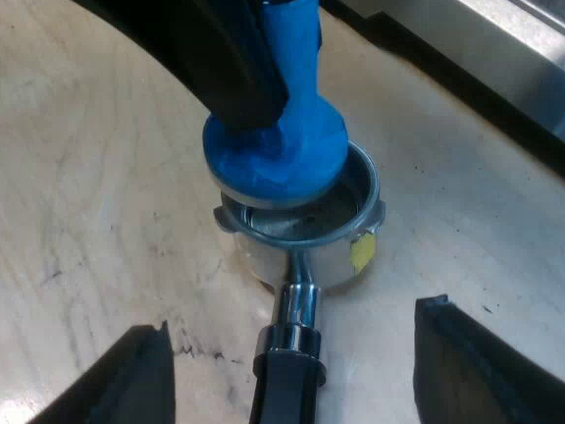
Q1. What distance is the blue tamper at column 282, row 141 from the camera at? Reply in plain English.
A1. The blue tamper at column 282, row 141 lies at roughly 0.190 metres from the camera.

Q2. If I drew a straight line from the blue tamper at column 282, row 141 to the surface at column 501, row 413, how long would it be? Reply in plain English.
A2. The vector from the blue tamper at column 282, row 141 to the surface at column 501, row 413 has a length of 0.121 metres.

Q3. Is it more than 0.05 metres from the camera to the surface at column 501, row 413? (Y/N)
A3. Y

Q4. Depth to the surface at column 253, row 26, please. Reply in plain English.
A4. The picture puts the surface at column 253, row 26 at a depth of 0.155 metres.

